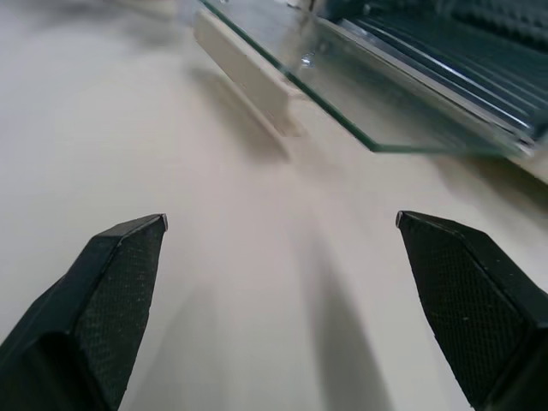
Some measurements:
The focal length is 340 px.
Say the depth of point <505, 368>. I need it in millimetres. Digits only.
60
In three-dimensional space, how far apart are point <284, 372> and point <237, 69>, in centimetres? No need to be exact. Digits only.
17
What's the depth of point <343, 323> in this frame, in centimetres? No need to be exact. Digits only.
12
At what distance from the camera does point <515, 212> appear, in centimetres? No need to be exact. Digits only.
21
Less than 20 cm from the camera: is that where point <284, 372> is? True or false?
true
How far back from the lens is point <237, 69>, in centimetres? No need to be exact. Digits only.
20
